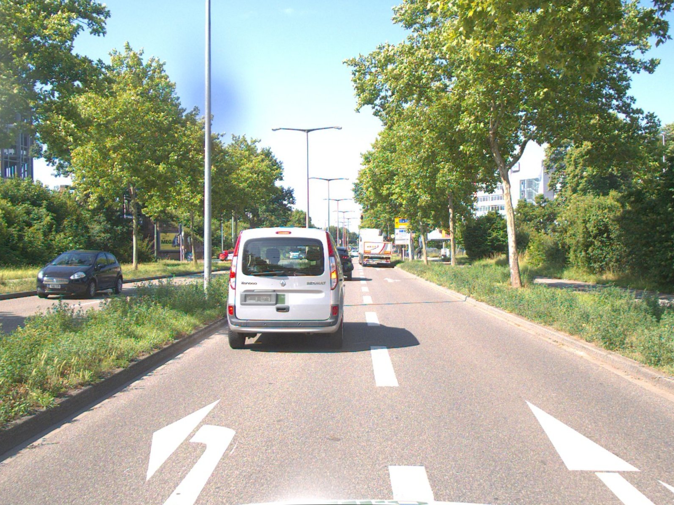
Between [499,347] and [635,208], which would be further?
[635,208]

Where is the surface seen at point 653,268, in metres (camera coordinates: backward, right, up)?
(-24.32, 11.34, -0.54)

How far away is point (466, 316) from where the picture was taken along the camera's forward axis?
50.9 feet

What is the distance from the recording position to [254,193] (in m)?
68.5

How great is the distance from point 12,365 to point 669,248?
922 inches

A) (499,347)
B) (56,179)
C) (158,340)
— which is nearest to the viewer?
(158,340)

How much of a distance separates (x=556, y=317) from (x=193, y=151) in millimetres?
27286

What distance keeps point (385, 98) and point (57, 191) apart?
5306cm

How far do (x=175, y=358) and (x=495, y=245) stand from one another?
6260 cm

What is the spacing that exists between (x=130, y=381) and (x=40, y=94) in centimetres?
1856

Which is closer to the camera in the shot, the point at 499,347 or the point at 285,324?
the point at 285,324

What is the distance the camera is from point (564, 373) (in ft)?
27.4

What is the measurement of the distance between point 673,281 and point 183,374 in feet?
72.0

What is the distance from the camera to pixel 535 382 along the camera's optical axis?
7.73m

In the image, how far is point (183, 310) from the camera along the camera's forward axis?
12.9 metres

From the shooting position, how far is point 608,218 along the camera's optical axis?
33.0 m

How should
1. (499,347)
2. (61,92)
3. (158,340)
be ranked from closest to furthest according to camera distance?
(158,340)
(499,347)
(61,92)

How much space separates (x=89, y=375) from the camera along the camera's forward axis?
275 inches

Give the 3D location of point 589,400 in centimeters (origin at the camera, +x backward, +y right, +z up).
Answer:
(-685, 254, -143)

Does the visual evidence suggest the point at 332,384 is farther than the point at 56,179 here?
No

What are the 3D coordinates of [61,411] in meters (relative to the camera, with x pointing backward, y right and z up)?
(-6.01, -2.42, -1.34)

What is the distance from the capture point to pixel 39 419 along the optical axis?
18.6 ft

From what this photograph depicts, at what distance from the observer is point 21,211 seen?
171ft
